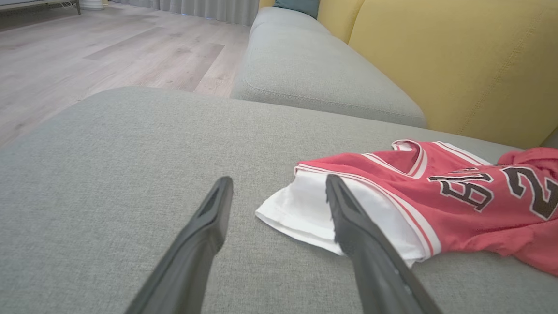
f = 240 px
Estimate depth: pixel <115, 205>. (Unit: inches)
About 8 inches.
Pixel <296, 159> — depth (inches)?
About 12 inches.
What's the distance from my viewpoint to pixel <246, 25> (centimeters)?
About 339 centimeters.
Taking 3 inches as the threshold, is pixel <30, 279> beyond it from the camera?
Yes.
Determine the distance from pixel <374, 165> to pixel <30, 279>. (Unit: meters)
About 0.31 meters.
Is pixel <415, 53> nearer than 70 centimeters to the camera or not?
No.
